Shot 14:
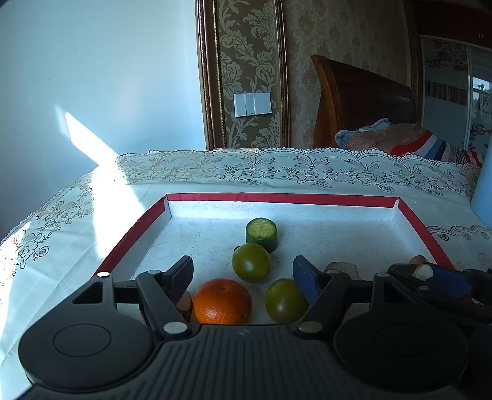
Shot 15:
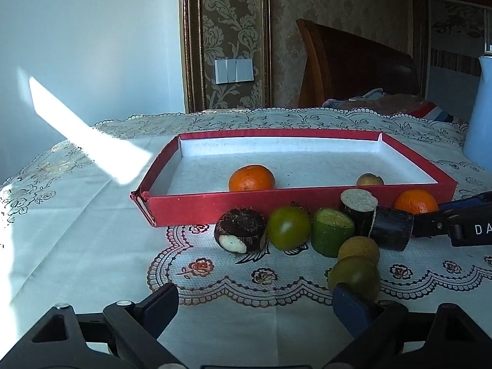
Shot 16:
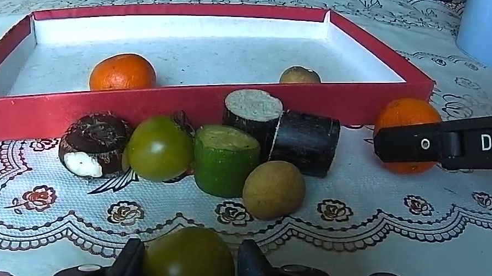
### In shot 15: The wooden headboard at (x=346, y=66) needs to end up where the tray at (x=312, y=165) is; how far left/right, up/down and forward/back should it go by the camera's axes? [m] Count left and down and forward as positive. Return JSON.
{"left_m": 0.411, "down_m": 0.742, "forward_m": -0.942}

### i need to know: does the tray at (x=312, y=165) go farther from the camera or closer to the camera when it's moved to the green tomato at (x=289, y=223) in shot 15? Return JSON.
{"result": "closer"}

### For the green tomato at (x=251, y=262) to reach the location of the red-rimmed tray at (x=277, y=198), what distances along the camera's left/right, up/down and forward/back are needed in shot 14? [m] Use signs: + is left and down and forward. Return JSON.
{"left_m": -0.034, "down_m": -0.056, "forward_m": 0.091}

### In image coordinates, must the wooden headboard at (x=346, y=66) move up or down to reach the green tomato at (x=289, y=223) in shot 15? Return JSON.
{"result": "down"}

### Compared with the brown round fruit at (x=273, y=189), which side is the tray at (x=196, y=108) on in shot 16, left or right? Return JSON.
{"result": "left"}

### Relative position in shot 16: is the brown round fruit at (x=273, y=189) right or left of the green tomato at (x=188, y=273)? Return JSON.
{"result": "right"}

